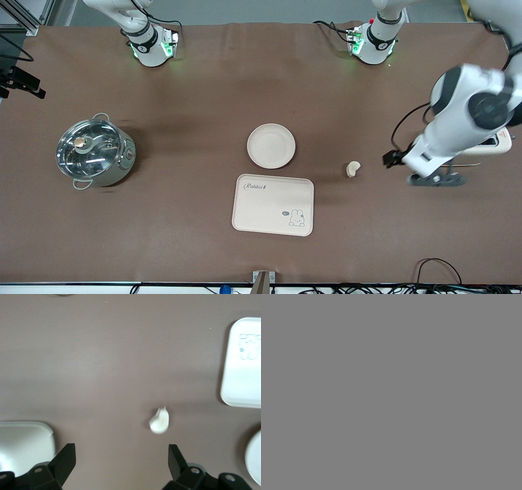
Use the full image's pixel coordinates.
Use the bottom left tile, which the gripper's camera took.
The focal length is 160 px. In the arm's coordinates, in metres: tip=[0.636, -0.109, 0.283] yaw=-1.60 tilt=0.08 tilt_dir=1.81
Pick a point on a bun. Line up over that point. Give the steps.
Bun: pixel (159, 421)
Where the gripper would land: (135, 404)
Error right in the picture ≈ 0.064 m
Error up in the picture ≈ -0.039 m
Picture right, in the arm's axes = (cos(yaw), sin(yaw)) = (cos(-1.60), sin(-1.60)) = (-0.029, -1.000)
Picture up, in the arm's axes = (-sin(yaw), cos(yaw)) = (1.000, -0.029)
Move = error right × picture right + error up × picture up = 0.064 × (-0.029, -1.000) + (-0.039) × (1.000, -0.029) = (-0.041, -0.063) m
Goal = tip + move = (0.636, -0.109) + (-0.041, -0.063) = (0.595, -0.172) m
Distance to move = √((-0.041)² + (-0.063)²) = 0.075 m
Already lined up (within 0.02 m)? 0.075 ≥ 0.02, so no
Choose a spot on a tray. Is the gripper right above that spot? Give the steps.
Tray: pixel (242, 363)
Where the gripper would land: (135, 404)
Error right in the picture ≈ 0.280 m
Error up in the picture ≈ 0.109 m
Picture right, in the arm's axes = (cos(yaw), sin(yaw)) = (cos(-1.60), sin(-1.60)) = (-0.029, -1.000)
Picture up, in the arm's axes = (-sin(yaw), cos(yaw)) = (1.000, -0.029)
Move = error right × picture right + error up × picture up = 0.280 × (-0.029, -1.000) + 0.109 × (1.000, -0.029) = (0.101, -0.283) m
Goal = tip + move = (0.636, -0.109) + (0.101, -0.283) = (0.737, -0.392) m
Distance to move = √(0.101² + (-0.283)²) = 0.300 m
Lined up (within 0.02 m)? 0.300 ≥ 0.02, so no
